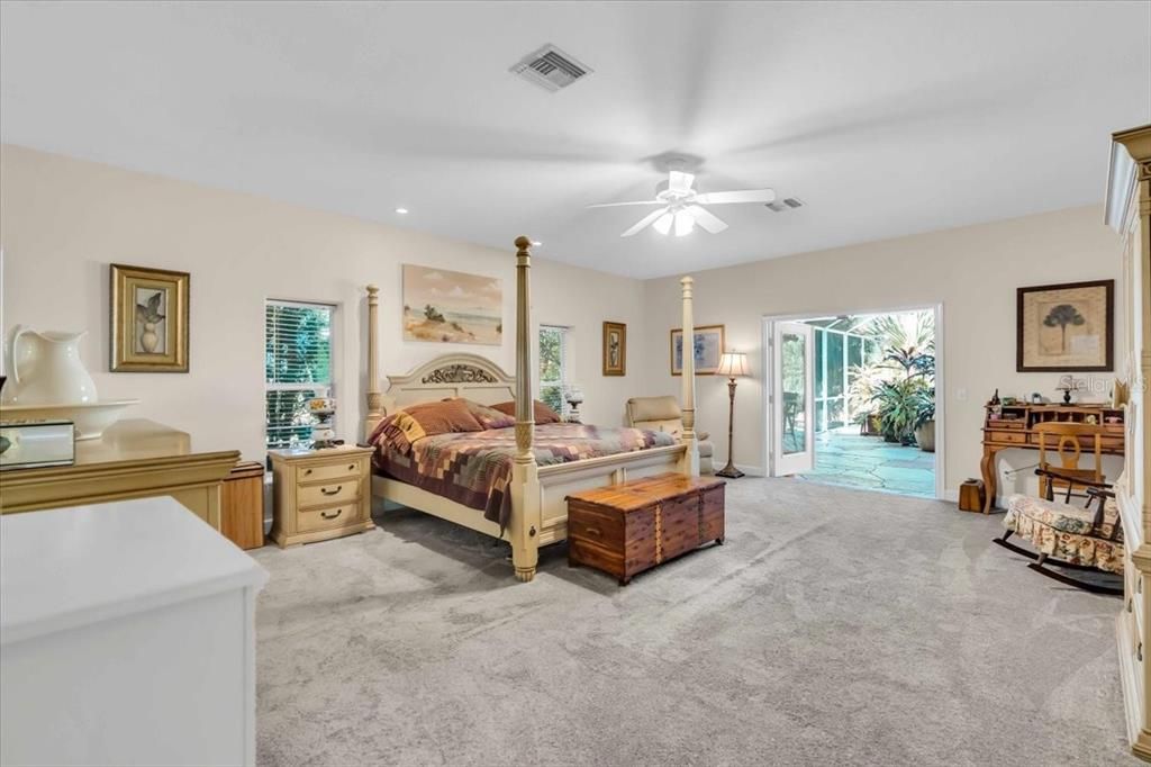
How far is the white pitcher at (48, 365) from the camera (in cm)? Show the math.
Opposite edges: (0, 395), (97, 395)
Actual size: about 26.4 cm
Size in pixels = 97 - 0 = 97 px
Focal length: about 540 px
Distance = focal length * actual size / size in pixels = 540 * 26.4 / 97 = 147.0 cm
